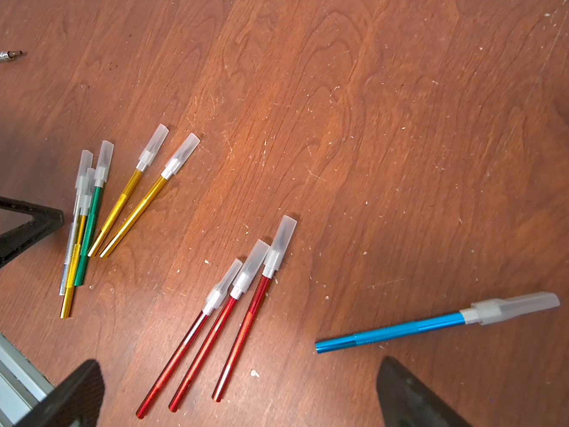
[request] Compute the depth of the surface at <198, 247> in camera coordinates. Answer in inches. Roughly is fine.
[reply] 10 in
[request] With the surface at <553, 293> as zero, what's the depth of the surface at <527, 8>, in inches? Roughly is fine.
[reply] 2 in
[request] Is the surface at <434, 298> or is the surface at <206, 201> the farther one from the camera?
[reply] the surface at <206, 201>
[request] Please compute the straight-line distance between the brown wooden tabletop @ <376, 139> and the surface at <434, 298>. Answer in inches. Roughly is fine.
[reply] 5 in
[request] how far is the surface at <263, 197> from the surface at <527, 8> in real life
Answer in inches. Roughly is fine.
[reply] 9 in
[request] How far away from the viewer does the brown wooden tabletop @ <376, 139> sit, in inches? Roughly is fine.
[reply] 10 in
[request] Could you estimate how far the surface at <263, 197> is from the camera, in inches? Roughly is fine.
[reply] 10 in
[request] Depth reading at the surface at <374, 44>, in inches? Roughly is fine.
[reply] 10 in
